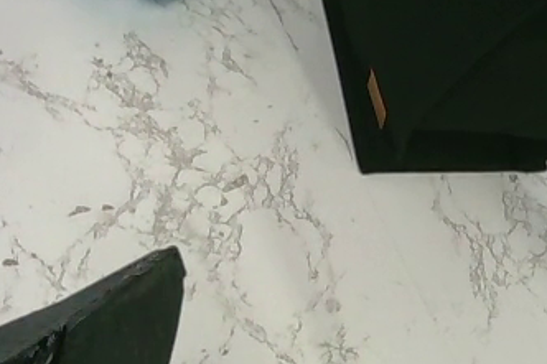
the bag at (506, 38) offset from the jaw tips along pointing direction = 11.2 inches
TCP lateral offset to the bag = right 3.8 inches
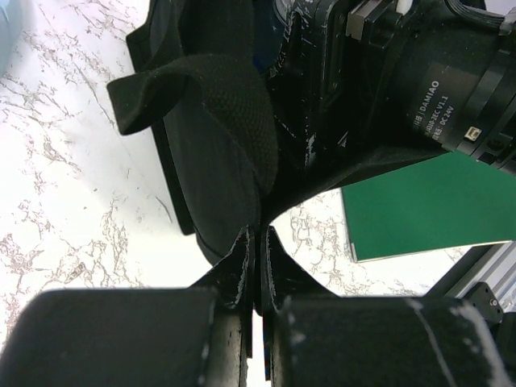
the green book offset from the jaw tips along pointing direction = 8.4 inches
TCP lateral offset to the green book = right 11.2 inches
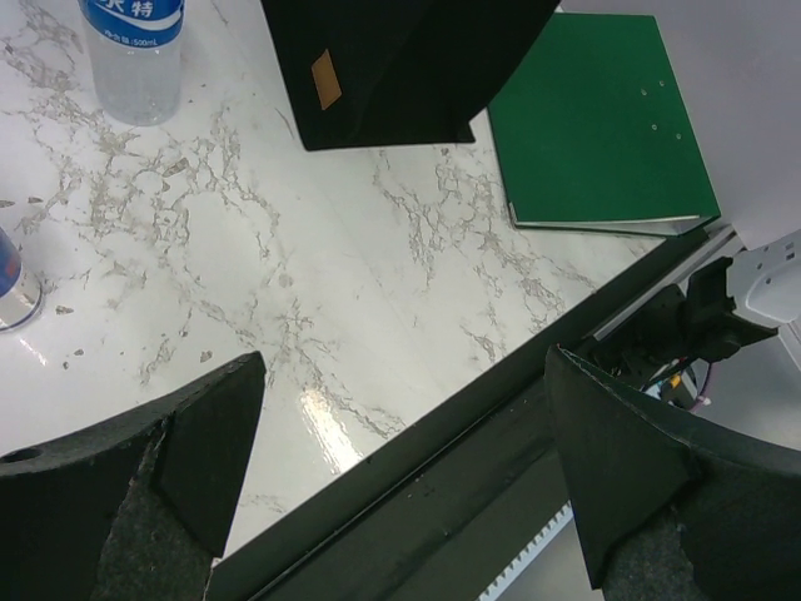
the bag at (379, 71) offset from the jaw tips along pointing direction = 12.1 inches
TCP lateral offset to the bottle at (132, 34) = left 7.3 inches
